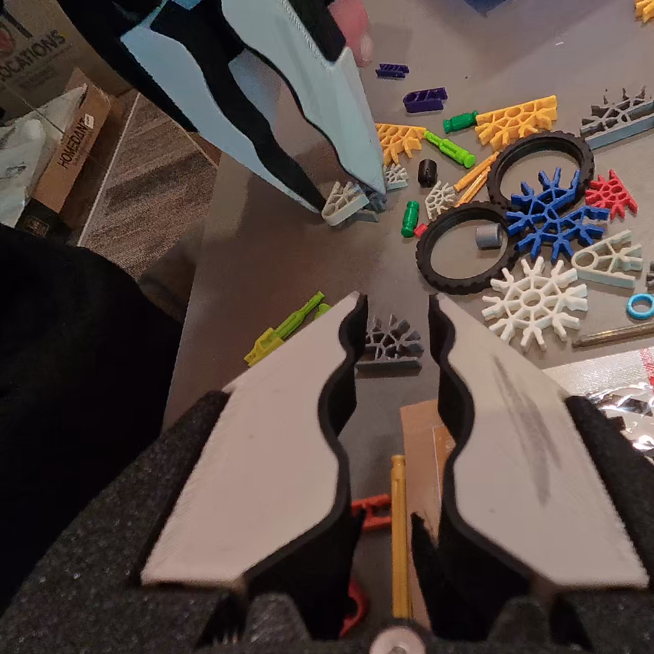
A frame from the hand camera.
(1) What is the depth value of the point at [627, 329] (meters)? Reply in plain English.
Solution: Roughly 0.147 meters from the viewpoint.
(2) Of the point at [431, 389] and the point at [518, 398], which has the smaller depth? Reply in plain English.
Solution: Closer: the point at [518, 398]
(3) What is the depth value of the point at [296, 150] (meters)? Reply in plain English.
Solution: Its depth is about 0.305 meters.
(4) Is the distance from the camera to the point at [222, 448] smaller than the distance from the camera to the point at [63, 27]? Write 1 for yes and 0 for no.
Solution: 1
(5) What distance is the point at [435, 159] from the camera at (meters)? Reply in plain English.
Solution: It's 0.239 meters away.
